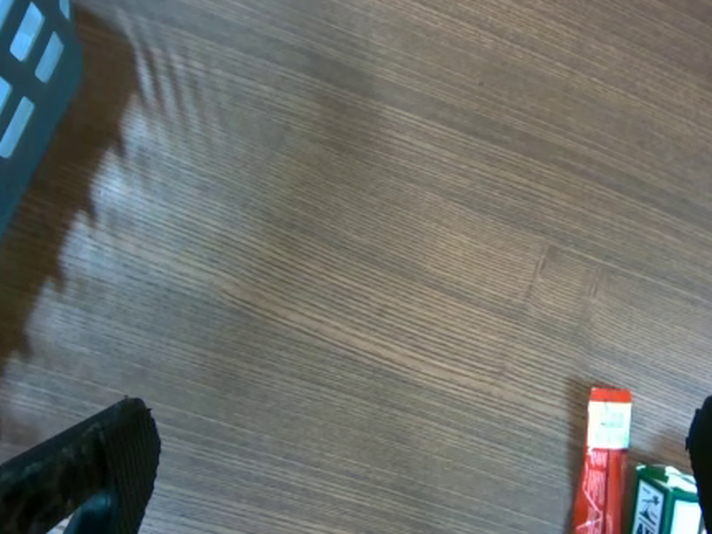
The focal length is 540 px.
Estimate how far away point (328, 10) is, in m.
0.314
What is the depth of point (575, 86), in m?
0.337
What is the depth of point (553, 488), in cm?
30.2
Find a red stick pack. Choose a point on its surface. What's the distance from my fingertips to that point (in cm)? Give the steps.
Where the fingertips would meet: at (421, 428), depth ≈ 9.5 cm
Red stick pack: at (600, 491), depth ≈ 30.5 cm
Forward = object depth - fingertip depth = 30.5 - 9.5 = 21.0 cm
Right of the fingertips ≈ 10.0 cm
Down from the fingertips ≈ 11.1 cm
Total distance = √(forward² + right² + down²) = √(21.0² + 10.0² + 11.1²) = 25.8 cm
